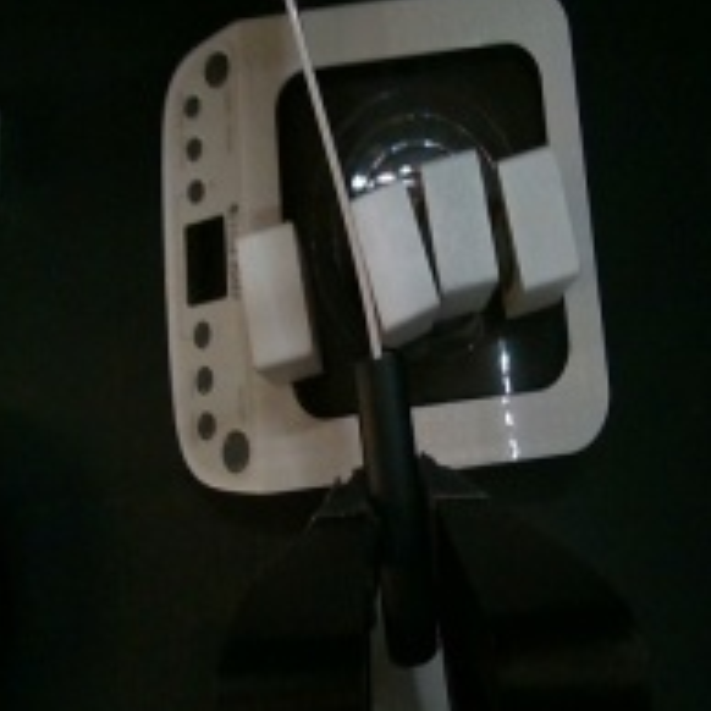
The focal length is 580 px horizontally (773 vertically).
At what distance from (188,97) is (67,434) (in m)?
0.144

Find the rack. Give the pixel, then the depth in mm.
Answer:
[221,280], 287 mm

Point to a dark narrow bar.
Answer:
(401, 481)

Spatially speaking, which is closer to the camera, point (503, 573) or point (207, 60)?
point (503, 573)

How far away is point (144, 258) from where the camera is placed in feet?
1.033

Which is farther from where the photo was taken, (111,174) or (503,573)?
(111,174)

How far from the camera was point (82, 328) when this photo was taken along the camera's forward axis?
0.310 m

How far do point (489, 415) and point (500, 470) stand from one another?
2.7cm

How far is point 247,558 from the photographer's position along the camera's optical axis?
28.3cm

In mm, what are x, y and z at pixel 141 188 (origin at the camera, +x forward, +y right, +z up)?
(322, -117, 68)

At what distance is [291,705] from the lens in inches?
2.74

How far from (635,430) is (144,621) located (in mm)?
254

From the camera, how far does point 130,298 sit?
31.1 centimetres

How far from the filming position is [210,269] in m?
0.289

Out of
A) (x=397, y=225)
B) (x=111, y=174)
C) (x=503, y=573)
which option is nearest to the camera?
(x=503, y=573)

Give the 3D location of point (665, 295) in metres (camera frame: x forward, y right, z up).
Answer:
(0.293, 0.161, 0.023)

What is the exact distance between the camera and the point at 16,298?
0.315 metres

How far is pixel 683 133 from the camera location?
0.309 metres

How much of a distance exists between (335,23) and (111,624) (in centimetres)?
25.4
